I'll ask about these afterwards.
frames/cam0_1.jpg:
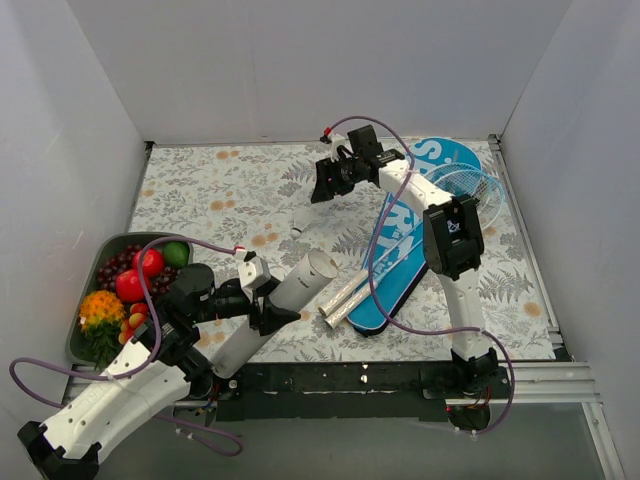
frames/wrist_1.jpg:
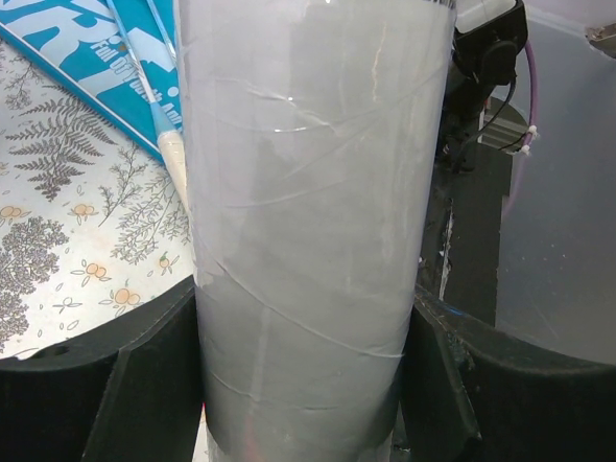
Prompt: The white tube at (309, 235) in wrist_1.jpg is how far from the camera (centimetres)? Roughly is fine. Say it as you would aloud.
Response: eight centimetres

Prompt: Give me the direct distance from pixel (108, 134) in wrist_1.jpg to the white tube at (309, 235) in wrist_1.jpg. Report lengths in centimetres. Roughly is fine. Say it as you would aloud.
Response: forty centimetres

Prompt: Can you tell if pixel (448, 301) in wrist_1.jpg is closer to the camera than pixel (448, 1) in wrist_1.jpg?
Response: no

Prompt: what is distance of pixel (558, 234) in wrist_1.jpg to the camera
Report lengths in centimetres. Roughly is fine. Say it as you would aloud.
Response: forty-five centimetres

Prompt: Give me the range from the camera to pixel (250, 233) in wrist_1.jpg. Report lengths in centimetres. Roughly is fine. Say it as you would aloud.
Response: eight centimetres

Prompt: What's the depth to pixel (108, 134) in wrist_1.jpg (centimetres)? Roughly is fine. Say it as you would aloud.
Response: forty-one centimetres

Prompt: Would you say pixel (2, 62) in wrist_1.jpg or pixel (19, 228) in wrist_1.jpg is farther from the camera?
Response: pixel (2, 62) in wrist_1.jpg

